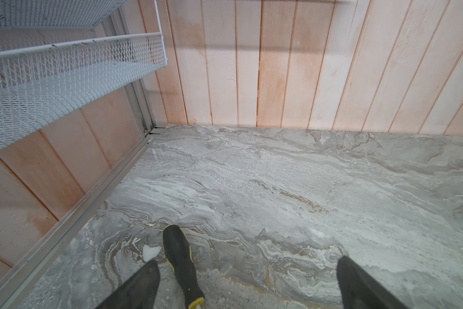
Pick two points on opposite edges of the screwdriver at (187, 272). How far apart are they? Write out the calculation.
Actual size ≈ 2.0 cm
Edges: (175, 276), (195, 270)
Size in pixels = √((195 − 175)² + (276 − 270)²) = 21 px
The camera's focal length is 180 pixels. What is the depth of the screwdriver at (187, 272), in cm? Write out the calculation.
Depth = focal length × actual size ÷ size in pixels = 180 × 2.0 ÷ 21 = 17.1 cm
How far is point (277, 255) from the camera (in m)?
0.207
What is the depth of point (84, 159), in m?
0.330
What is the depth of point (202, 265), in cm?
19.8
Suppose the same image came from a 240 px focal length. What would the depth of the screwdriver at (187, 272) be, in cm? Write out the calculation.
Depth = focal length × actual size ÷ size in pixels = 240 × 2.0 ÷ 21 = 22.9 cm
